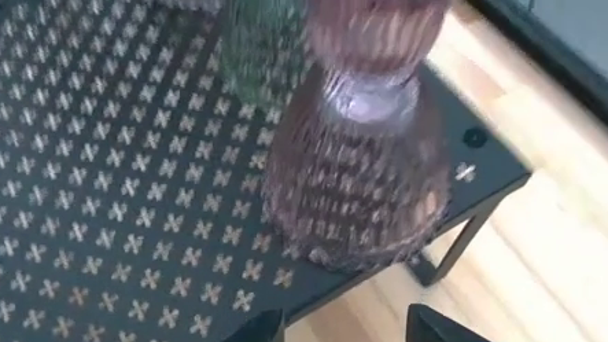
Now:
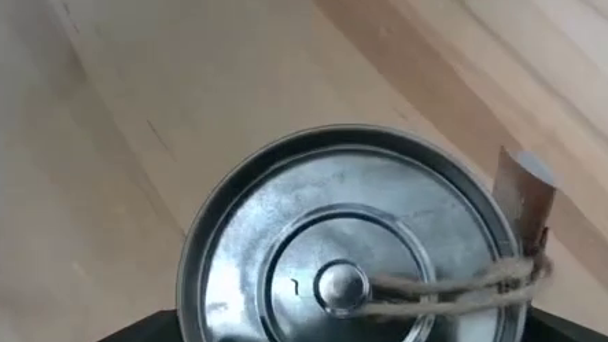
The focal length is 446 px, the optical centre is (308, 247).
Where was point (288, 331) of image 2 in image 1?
out of view
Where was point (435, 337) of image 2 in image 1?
out of view
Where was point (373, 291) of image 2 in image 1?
out of view
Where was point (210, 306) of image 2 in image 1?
out of view
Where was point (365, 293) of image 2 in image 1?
out of view
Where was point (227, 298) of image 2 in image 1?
out of view
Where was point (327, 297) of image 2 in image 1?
out of view
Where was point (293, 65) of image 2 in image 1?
out of view
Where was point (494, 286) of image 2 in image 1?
out of view
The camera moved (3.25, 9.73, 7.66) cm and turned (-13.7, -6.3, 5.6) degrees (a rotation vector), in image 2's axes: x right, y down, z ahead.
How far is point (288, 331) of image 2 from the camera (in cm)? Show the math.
In image 1: out of view, so can't triangulate
Depth by eye ≈ 9.6 cm
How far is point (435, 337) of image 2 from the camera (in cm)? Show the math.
In image 1: out of view, so can't triangulate
Depth by eye ≈ 9.3 cm
